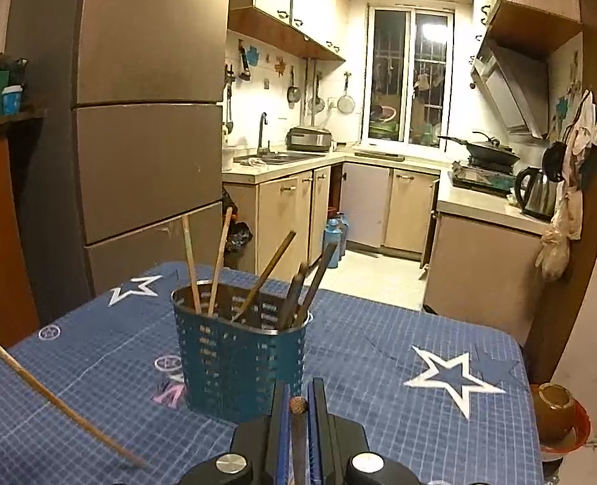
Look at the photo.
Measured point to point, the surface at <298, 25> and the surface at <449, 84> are 1.6 m apart.
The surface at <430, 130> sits 3.2 m from the camera.
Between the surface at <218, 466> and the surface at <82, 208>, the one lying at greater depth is the surface at <82, 208>.
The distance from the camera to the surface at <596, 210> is 0.9 m.
